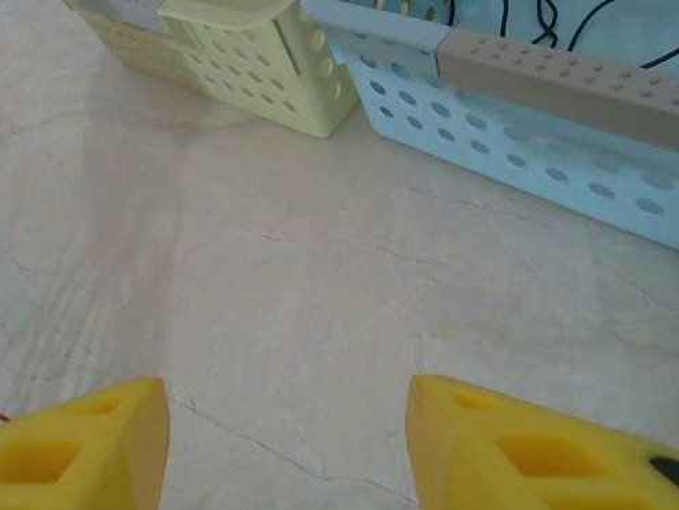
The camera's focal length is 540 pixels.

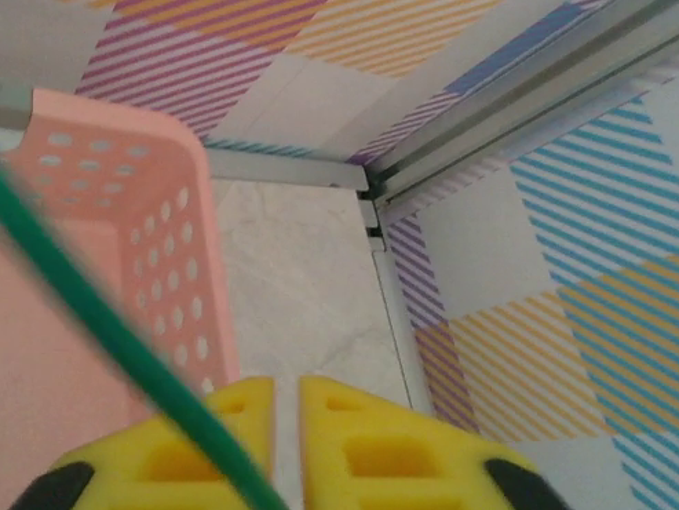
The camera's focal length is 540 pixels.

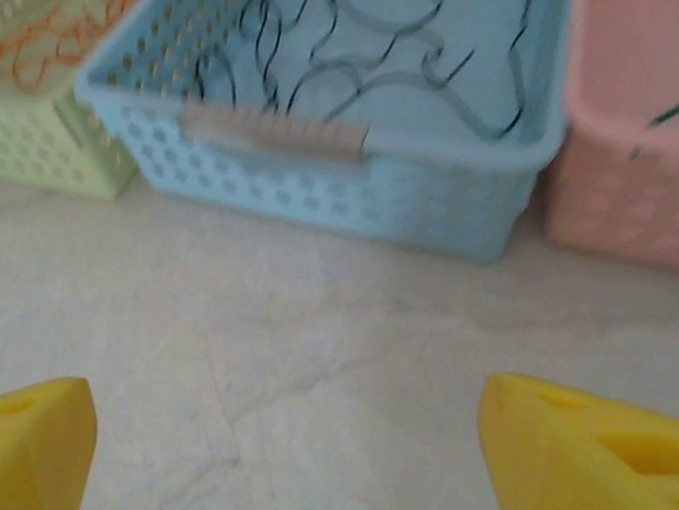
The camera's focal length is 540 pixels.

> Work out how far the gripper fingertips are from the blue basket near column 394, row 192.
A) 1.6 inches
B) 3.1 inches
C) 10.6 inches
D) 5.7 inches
D) 5.7 inches
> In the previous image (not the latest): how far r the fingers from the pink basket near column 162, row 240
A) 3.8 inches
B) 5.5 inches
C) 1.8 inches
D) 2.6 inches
B) 5.5 inches
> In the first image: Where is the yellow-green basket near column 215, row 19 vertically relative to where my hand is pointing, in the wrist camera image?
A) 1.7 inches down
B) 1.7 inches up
B) 1.7 inches up
